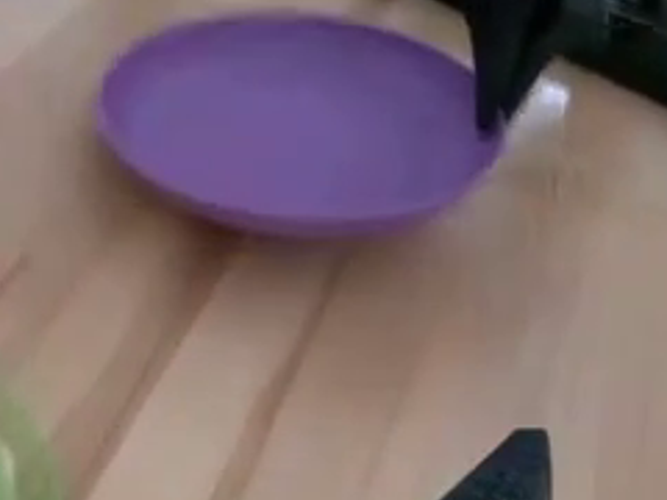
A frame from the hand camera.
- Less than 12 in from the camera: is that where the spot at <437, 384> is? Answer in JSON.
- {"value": false}
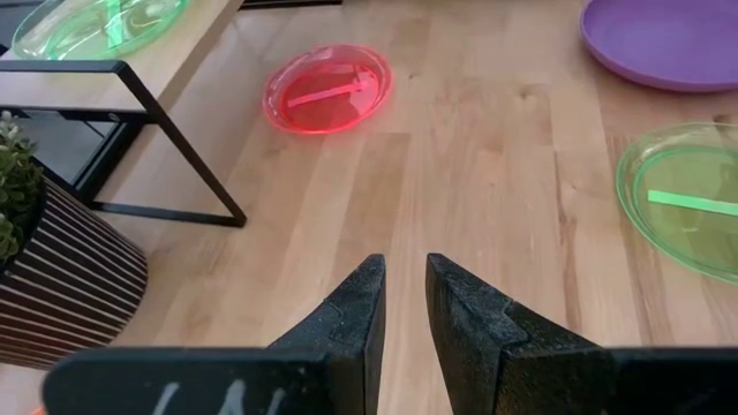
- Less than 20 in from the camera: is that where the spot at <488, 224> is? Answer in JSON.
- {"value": true}
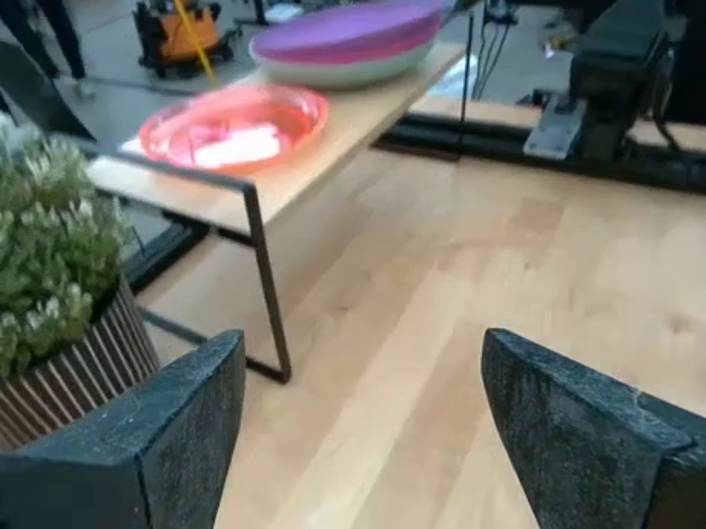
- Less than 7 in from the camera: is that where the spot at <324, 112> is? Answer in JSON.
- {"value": false}
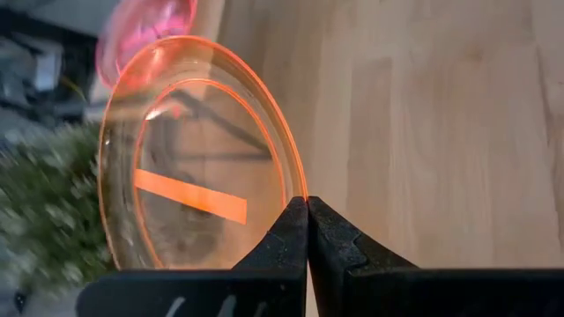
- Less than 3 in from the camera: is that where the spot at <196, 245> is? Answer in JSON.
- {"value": false}
